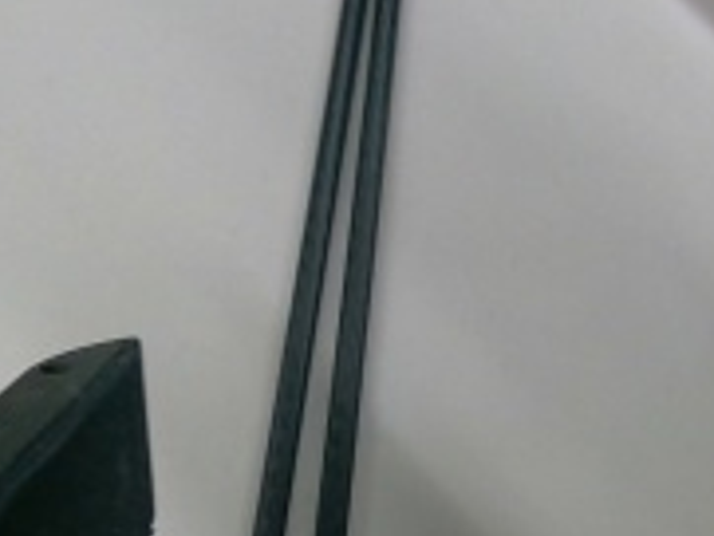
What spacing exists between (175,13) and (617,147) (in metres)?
0.086

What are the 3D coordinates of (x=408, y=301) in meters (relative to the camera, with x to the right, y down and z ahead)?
(0.009, 0.006, 0.154)

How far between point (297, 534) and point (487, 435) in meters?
0.037

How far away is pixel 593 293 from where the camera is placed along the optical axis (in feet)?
0.504

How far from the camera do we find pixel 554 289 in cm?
15.4

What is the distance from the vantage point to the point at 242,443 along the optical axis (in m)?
0.148

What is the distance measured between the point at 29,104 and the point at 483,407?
9.9cm

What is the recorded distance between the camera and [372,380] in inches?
5.93

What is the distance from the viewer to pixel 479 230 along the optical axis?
15.7cm

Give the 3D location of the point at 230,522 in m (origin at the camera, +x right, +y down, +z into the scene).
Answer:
(-0.021, 0.044, 0.145)

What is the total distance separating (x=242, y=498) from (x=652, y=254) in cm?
8.6

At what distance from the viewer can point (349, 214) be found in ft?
0.516

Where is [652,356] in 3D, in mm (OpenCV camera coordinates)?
(54, 16, 151)

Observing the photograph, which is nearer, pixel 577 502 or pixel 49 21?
pixel 577 502

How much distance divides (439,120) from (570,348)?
4.9 centimetres

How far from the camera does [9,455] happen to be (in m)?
0.072

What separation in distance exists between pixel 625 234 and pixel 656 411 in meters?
0.033

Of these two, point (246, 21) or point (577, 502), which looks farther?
point (246, 21)

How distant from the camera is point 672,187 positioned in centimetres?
15.8

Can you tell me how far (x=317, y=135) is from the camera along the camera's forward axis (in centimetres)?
16.0
